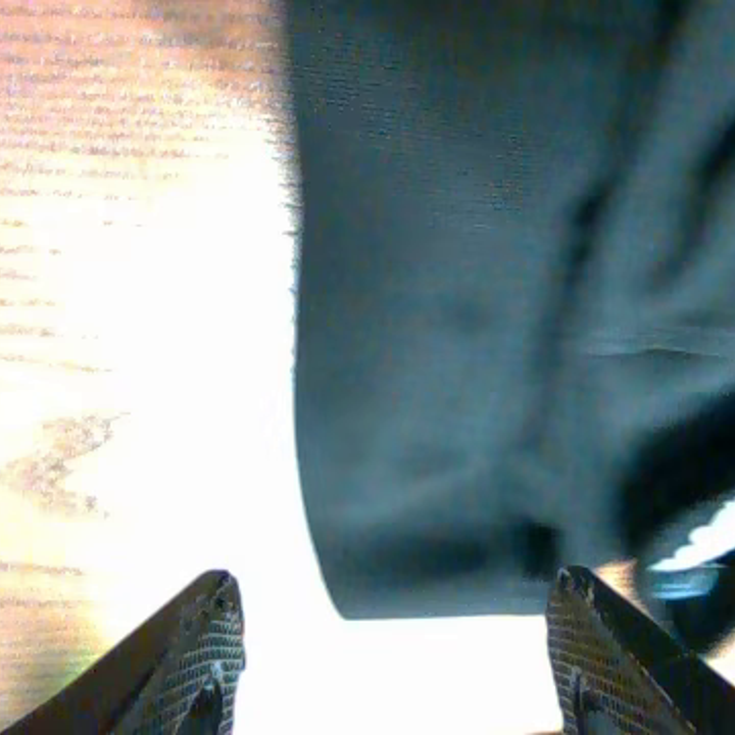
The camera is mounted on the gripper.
**In an image editor, if I drag the gripper horizontally until it overlaps the white logo, which direction, left or right, do I drag?**
Right

**If the white logo were removed, would the number of items to the left of the gripper, from the camera's view, go down?**
No

